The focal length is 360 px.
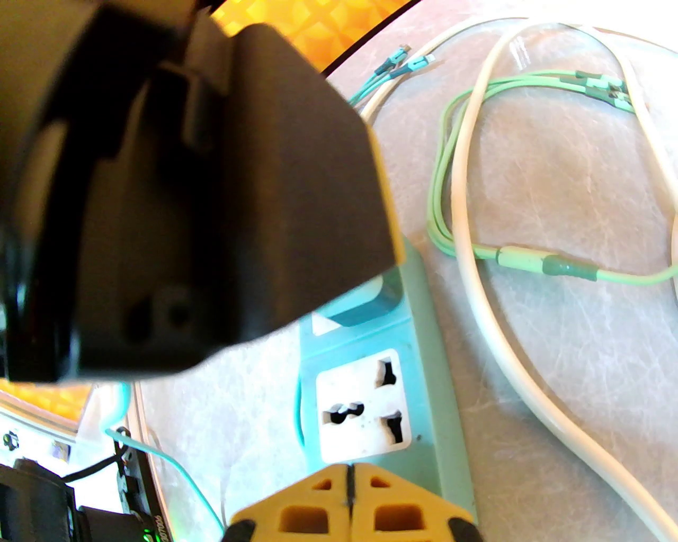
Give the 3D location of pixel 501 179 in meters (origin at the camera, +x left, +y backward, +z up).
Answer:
(-0.080, -0.158, 0.055)

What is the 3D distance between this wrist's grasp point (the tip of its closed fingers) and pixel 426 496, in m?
0.027

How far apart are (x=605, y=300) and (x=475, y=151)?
11.0 cm

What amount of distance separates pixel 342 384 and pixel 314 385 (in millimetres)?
13

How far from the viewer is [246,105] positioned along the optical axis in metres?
0.047

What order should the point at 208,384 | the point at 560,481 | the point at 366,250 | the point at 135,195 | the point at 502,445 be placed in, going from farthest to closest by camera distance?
the point at 208,384
the point at 502,445
the point at 560,481
the point at 366,250
the point at 135,195

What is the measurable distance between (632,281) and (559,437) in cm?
6.5

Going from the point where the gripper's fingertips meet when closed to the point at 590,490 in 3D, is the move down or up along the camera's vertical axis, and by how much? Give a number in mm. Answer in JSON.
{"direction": "down", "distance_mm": 19}

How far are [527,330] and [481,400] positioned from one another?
32mm

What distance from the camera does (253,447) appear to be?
179mm

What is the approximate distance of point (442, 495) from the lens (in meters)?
0.089

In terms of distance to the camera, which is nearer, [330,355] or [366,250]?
[366,250]

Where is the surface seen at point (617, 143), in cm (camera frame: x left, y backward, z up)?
(-13.8, -12.1, 7.3)

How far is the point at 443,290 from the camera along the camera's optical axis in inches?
6.04

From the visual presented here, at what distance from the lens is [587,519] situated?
0.076 m

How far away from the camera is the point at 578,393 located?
0.100m

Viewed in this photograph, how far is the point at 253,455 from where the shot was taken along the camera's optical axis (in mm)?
176

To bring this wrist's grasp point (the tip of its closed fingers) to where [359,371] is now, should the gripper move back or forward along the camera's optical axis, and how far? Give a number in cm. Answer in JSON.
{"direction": "forward", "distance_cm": 3.2}

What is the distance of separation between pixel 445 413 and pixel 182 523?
0.667 feet

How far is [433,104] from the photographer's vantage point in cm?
21.6

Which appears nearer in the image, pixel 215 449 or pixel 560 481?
pixel 560 481

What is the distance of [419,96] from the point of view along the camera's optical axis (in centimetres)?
23.1

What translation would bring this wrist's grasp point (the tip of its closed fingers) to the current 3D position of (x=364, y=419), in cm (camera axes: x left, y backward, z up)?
(-0.5, -2.3, 0.6)

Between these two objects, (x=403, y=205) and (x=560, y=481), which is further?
(x=403, y=205)

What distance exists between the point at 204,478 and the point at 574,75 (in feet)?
1.125

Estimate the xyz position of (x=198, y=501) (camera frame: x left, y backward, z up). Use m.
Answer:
(0.093, -0.186, -0.138)

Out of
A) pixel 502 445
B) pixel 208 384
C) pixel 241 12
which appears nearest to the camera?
pixel 502 445
